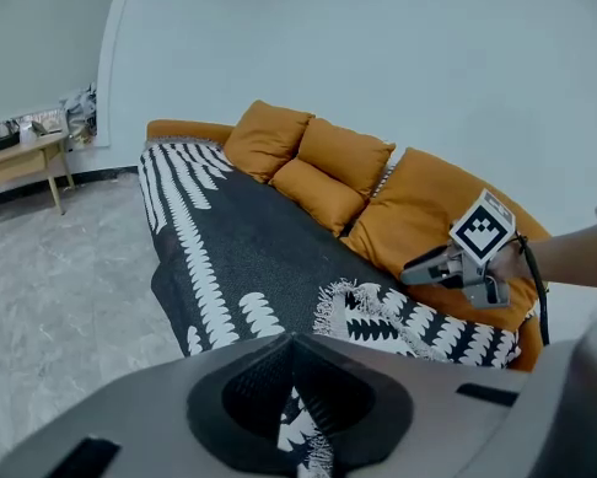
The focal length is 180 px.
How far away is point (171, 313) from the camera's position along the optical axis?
1.035ft

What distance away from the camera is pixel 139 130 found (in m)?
1.047

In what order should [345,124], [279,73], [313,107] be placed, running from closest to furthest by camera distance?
1. [345,124]
2. [313,107]
3. [279,73]

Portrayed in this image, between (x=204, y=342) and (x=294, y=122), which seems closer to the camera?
(x=204, y=342)

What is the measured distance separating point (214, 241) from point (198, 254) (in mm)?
46

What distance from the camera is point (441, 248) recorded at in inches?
11.30

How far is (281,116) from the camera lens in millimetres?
724

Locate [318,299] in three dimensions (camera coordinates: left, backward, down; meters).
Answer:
(-0.038, -0.331, 0.111)

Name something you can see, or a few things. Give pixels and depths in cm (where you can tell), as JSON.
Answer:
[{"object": "blanket", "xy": [254, 252], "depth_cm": 38.4}, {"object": "desk", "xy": [7, 157]}]

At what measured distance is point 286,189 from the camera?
2.202 ft

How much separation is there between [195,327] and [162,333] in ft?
1.327

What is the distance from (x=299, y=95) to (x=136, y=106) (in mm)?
1229

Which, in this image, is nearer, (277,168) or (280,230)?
(280,230)

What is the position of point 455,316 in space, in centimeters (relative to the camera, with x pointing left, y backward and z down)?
(-35.0, -32.8, 16.8)

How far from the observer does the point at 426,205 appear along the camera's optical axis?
0.408m

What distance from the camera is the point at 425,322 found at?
12.25 inches

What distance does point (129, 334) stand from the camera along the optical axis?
43.2 centimetres

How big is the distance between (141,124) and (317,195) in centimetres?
152.8
